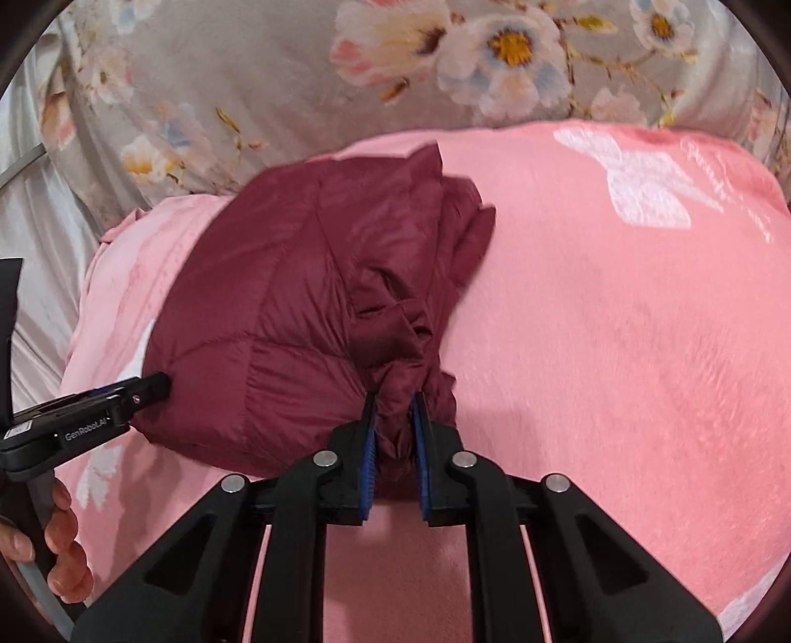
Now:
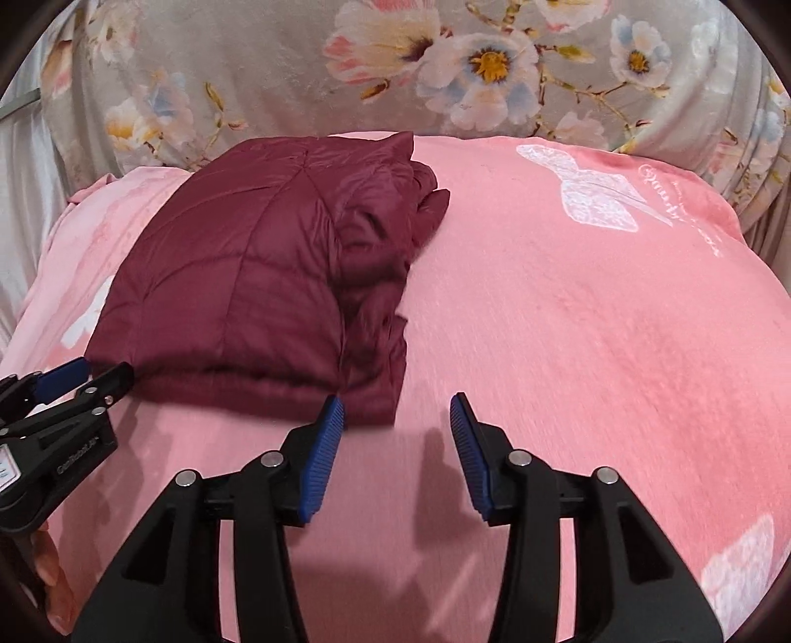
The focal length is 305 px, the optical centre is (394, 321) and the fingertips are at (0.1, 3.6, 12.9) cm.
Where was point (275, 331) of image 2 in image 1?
[295, 419]
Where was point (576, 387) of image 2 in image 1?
[629, 437]
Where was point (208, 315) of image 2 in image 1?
[229, 402]
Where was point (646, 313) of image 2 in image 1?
[705, 334]
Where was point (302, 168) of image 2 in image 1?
[314, 211]
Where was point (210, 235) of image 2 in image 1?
[222, 309]
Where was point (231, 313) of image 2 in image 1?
[250, 402]
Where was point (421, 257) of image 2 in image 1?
[470, 291]
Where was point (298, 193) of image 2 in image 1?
[308, 248]
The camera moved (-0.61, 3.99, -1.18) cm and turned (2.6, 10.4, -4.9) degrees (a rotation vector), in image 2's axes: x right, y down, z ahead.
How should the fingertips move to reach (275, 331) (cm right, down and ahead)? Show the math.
In image 1: (295, 419)
Lens distortion: small
With the camera's turn undone = (295, 419) rotated by (-2.6, -10.4, 4.9) degrees = (217, 431)
Shift in y = 431 − 331 = 100 px
Pixels from centre = 431 − 321 = 110 px
Depth = (focal length × move down − pixels from centre × move ahead) / shift = (305 × 3.99 − 110 × (-1.18)) / 100 = (1216.95 − (-129.8)) / 100 = 1346.75 / 100 = 13.5 cm
Right of the camera ≈ -5.6 cm
Down from the camera ≈ 0.5 cm
From the fingertips = (right, down, depth) − fingertips = (-5.6, 0.5, 13.5) − (0.1, 3.6, 12.9) = (-5.7, -3.1, 0.6) cm
Between the fingers? no
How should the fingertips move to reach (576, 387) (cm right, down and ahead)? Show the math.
In image 1: (629, 437)
Lens distortion: too large to triangulate
Depth ≈ 14.5 cm
Right of the camera ≈ 10.1 cm
Down from the camera ≈ 3.7 cm
From the fingertips = (right, down, depth) − fingertips = (10.1, 3.7, 14.5) − (0.1, 3.6, 12.9) = (10.0, 0.1, 1.6) cm
Between the fingers? no
